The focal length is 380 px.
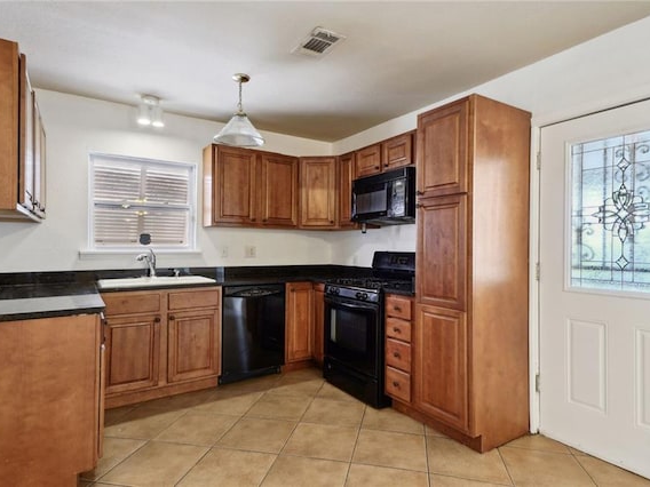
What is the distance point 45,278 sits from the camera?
311 cm

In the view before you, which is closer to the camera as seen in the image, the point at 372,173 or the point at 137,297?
the point at 137,297

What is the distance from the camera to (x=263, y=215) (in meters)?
3.92

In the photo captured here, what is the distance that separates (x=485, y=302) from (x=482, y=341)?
0.24m

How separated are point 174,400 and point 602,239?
3269 mm

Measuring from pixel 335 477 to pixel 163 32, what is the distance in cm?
272

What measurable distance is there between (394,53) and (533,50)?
89cm

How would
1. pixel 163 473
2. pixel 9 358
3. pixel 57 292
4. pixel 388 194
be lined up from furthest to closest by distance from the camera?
pixel 388 194
pixel 57 292
pixel 163 473
pixel 9 358

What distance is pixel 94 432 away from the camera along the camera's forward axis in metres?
1.93

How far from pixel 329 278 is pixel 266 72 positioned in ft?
6.85

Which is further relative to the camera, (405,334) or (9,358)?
(405,334)

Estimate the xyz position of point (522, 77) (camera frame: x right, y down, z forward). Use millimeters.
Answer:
(1394, -1175, 2639)

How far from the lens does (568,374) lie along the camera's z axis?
2.38 meters

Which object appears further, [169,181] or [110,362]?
[169,181]

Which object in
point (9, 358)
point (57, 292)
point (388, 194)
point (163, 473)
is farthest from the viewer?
point (388, 194)

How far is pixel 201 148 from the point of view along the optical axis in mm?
3850

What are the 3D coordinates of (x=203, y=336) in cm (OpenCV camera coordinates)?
(-105, 80, 328)

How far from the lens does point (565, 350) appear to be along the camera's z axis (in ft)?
7.86

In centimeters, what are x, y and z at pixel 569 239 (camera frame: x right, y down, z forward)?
(156, -3, 238)

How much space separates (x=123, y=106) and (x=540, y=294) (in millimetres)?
3765

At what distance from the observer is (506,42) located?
7.59ft

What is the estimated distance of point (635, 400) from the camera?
206 centimetres

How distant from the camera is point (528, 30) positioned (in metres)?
2.17
